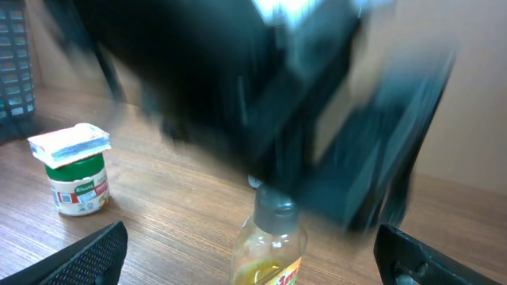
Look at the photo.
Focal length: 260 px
Left or right: which way must the jaws travel to line up with the silver cap at column 277, row 210?
Right.
Find the distance between the jar at column 78, row 179 and the camera.
0.326m.
How much distance separates the camera from the silver cap at column 277, row 210?
0.162m.
which way to nudge the arm for the jar at column 78, row 179, left or right
Left.
